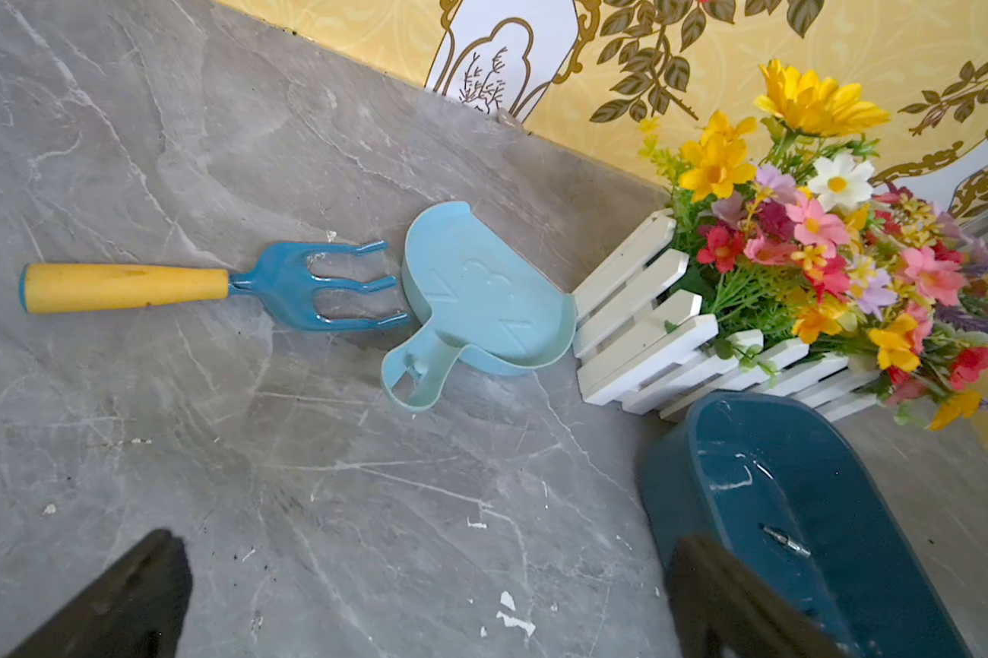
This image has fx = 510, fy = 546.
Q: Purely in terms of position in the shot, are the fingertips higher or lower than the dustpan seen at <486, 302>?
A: lower
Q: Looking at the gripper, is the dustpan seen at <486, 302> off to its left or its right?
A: right
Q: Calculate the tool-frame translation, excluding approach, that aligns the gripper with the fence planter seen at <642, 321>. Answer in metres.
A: right 0.149 m; down 0.094 m
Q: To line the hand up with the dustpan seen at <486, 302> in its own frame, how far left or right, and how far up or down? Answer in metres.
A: right 0.052 m; down 0.112 m
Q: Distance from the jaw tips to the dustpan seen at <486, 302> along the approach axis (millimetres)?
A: 285 mm
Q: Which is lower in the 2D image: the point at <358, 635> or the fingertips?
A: the point at <358, 635>
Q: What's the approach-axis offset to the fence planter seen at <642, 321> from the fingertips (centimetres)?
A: 23.0 cm
